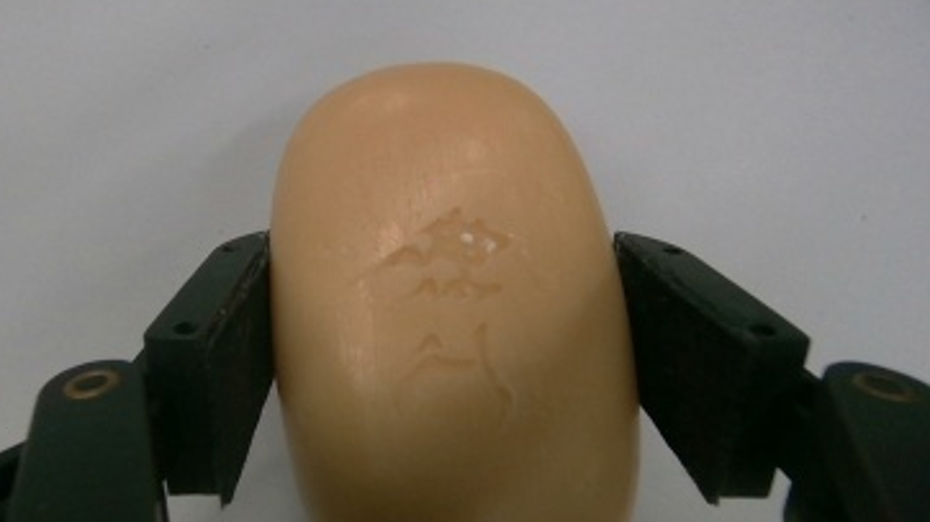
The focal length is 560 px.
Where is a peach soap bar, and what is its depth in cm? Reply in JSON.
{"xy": [456, 371], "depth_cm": 7.5}
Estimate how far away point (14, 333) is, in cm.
12.6
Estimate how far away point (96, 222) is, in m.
0.134
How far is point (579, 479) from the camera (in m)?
0.076
